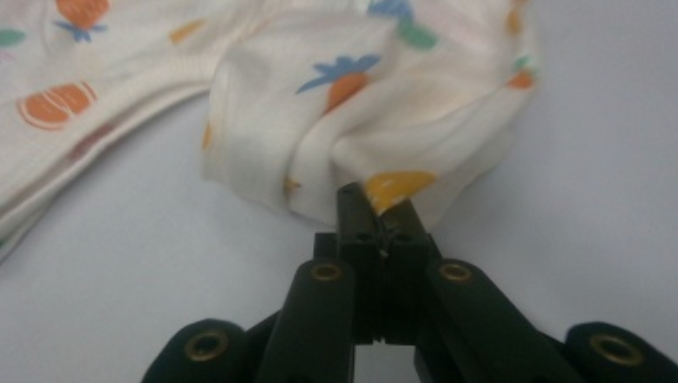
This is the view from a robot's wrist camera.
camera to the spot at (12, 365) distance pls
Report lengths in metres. about 0.116 metres
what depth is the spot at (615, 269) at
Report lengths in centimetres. about 12.2 centimetres
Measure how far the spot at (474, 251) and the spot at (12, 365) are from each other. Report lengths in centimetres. about 15.5 centimetres
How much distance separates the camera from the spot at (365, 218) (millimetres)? about 86 millimetres
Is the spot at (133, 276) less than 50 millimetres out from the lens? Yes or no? no
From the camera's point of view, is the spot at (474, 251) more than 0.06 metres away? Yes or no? yes
